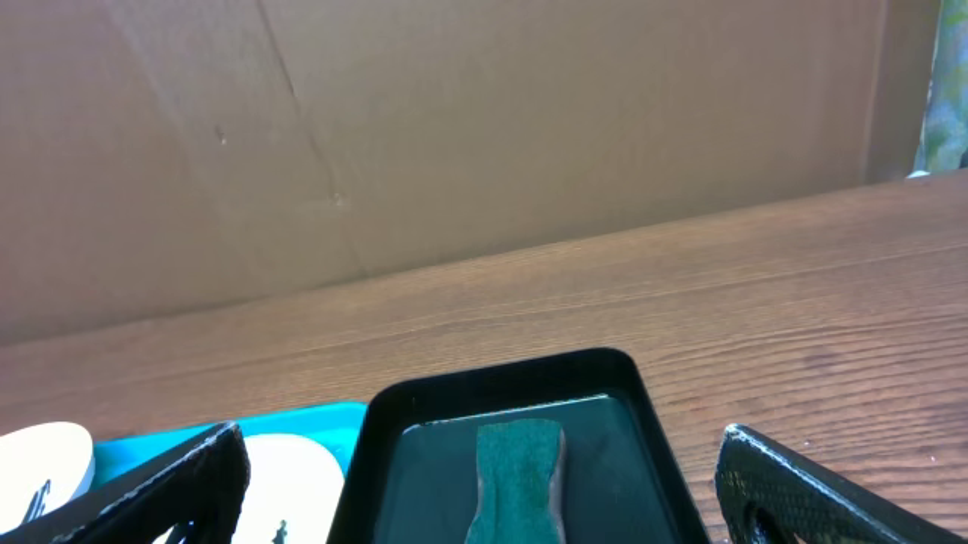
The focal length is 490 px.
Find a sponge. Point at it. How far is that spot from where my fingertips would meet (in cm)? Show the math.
Where the fingertips would meet: pixel (478, 450), depth ≈ 9.5 cm
Sponge: pixel (521, 476), depth ≈ 27.7 cm
Forward = object depth - fingertip depth = 27.7 - 9.5 = 18.2 cm
Right of the fingertips ≈ 2.4 cm
Down from the fingertips ≈ 8.2 cm
Straight-line distance = sqrt(forward^2 + right^2 + down^2) = sqrt(18.2^2 + 2.4^2 + 8.2^2) = 20.1 cm
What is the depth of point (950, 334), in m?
0.338
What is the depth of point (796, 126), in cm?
55.4
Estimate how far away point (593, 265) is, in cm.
55.0
